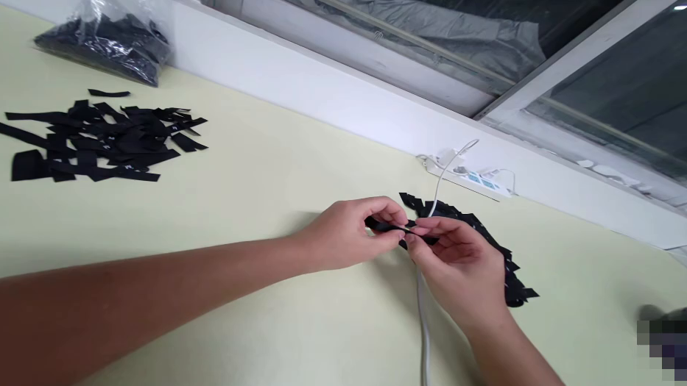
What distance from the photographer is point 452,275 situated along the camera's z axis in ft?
0.767

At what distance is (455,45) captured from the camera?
2.044ft

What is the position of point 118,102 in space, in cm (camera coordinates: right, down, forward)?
(-32.9, -17.5, 30.5)

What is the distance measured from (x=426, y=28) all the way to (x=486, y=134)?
0.417 metres

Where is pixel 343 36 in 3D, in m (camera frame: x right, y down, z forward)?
(-0.001, -0.447, 0.462)

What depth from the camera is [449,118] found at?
1.720ft

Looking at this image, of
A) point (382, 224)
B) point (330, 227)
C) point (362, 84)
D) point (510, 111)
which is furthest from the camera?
point (510, 111)

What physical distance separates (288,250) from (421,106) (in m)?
0.486

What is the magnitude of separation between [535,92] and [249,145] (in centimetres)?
61.1

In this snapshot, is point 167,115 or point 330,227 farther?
point 167,115

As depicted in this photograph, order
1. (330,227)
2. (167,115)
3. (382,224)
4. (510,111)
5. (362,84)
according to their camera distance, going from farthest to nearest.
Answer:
(510,111), (362,84), (167,115), (382,224), (330,227)

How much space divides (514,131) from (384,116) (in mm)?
339

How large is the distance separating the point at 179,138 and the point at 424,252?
36.0 cm

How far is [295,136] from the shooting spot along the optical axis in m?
0.421

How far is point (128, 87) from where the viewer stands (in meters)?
0.333

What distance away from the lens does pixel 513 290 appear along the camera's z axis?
1.312 ft

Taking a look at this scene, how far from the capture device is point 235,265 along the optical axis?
0.593 feet

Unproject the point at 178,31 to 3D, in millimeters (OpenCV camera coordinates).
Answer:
(-313, -404, 385)

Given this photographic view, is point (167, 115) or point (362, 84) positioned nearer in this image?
point (167, 115)

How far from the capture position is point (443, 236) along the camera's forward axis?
0.287 meters

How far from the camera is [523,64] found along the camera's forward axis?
62.7 cm

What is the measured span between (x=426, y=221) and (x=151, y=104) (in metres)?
0.456

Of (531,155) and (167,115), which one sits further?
(531,155)
